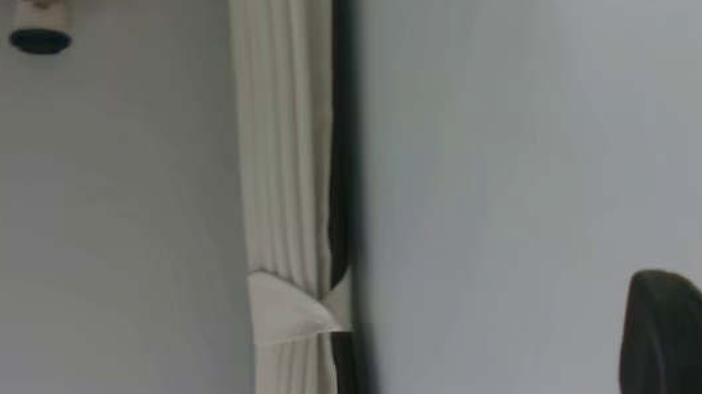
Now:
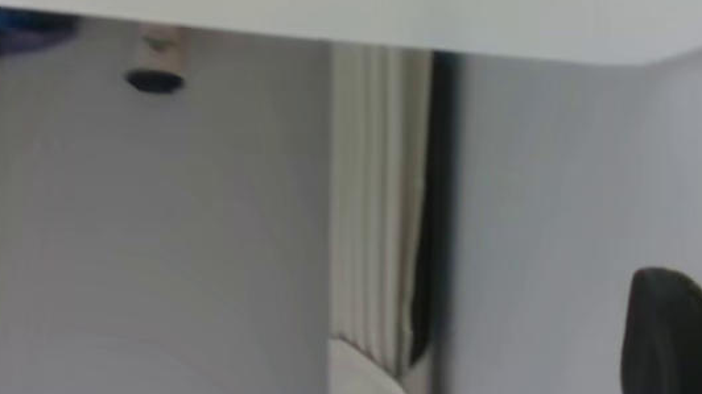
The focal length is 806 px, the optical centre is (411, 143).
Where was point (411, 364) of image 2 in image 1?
[332, 284]
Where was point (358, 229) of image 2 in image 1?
[269, 160]
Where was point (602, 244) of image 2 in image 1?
[505, 119]
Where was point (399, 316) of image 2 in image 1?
[317, 240]
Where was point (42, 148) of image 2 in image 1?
out of view
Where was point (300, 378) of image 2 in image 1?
[222, 321]
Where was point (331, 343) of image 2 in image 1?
[251, 278]
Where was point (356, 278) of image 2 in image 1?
[272, 209]
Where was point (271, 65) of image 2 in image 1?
[161, 14]
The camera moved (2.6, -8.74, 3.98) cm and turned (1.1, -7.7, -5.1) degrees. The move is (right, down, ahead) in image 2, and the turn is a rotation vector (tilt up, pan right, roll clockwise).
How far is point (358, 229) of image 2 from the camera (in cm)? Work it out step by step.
Match in image 1: (269, 160)
Lens distortion: small
Corrected for the turn = (269, 160) rotated by (-1.1, 7.7, 5.1) degrees = (377, 167)
Parallax in y = 167 − 229 = -62 px
Pixels from centre = 167 − 143 = 24 px
Depth = (focal length × move down − pixels from centre × move ahead) / parallax = (806 × (-8.74) − 24 × 3.98) / (-62) = (-7044.44 − 95.52) / (-62) = -7139.96 / (-62) = 115.2 cm
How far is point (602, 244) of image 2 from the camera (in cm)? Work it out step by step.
Match in image 1: (505, 119)
Lens distortion: small
Corrected for the turn = (505, 119) rotated by (-1.1, 7.7, 5.1) degrees = (618, 148)
Parallax in y = 148 − 244 = -96 px
Pixels from centre = 148 − 143 = 5 px
Depth = (focal length × move down − pixels from centre × move ahead) / parallax = (806 × (-8.74) − 5 × 3.98) / (-96) = (-7044.44 − 19.9) / (-96) = -7064.34 / (-96) = 73.6 cm
